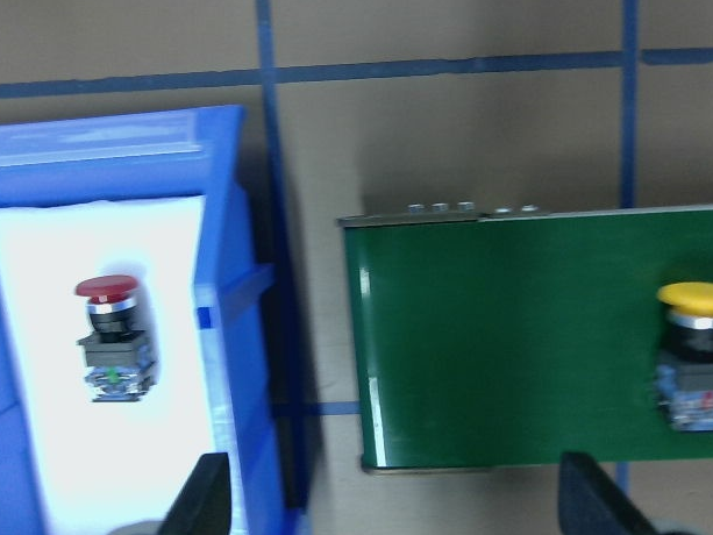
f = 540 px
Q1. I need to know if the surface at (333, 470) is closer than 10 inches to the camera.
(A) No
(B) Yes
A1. A

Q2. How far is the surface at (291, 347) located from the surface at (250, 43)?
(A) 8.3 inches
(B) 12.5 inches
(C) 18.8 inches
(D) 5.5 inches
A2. A

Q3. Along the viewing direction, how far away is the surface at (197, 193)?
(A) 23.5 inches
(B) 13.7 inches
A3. B

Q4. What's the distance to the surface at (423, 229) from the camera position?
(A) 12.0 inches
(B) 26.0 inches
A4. A

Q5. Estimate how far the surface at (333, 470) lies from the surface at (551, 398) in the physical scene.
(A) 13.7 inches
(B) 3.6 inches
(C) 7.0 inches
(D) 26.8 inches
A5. C

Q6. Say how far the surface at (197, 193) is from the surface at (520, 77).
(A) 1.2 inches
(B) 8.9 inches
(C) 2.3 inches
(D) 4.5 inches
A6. B

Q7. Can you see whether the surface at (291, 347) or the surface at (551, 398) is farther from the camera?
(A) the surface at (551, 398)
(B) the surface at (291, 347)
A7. B

